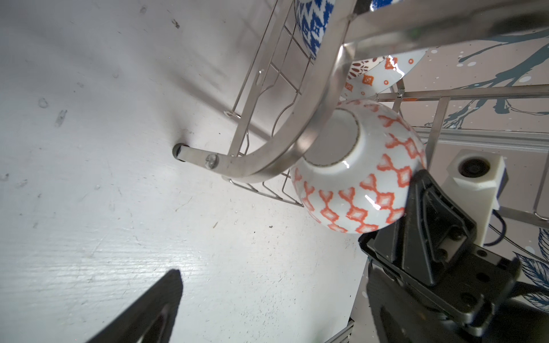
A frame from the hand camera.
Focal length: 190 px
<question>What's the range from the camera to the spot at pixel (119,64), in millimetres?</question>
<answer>147</answer>
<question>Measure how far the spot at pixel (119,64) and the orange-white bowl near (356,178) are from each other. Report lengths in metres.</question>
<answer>0.193</answer>
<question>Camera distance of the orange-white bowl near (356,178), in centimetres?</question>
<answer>13.5</answer>
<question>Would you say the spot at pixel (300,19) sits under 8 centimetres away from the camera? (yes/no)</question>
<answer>no</answer>
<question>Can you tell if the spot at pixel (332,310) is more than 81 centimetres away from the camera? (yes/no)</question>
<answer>no</answer>
